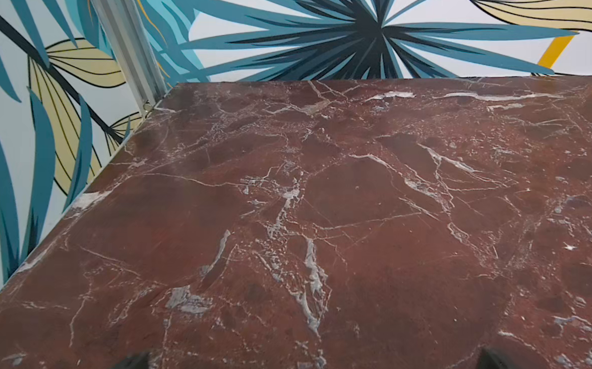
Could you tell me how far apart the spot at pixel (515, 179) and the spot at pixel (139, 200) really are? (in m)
Around 0.317 metres, point to point.
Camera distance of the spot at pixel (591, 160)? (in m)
The depth is 0.273 metres.
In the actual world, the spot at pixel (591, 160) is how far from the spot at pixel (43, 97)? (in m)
About 0.510 metres, straight-line.
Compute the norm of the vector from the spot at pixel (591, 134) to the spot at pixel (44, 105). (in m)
Approximately 0.525 metres.
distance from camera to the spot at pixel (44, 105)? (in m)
I'd say 0.350 metres.
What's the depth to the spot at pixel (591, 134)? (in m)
The spot at pixel (591, 134) sits about 0.296 metres away.
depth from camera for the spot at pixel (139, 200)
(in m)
About 0.303 metres.
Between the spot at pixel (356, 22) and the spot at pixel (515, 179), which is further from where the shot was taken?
The spot at pixel (356, 22).
